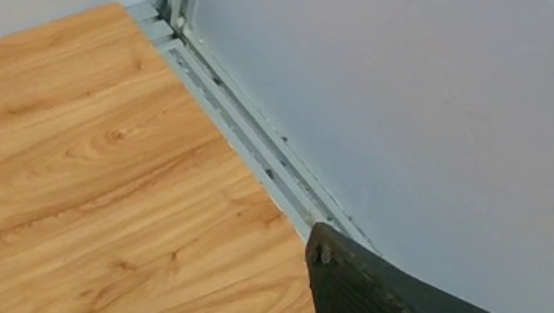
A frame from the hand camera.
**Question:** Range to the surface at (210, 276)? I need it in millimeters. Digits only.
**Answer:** 511

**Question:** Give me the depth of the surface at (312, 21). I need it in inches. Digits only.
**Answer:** 22.6

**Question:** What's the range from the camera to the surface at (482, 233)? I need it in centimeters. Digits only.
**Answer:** 51.7

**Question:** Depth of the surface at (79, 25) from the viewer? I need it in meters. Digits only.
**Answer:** 0.632

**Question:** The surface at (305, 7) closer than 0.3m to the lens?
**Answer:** no

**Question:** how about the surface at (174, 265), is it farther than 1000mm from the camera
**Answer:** no

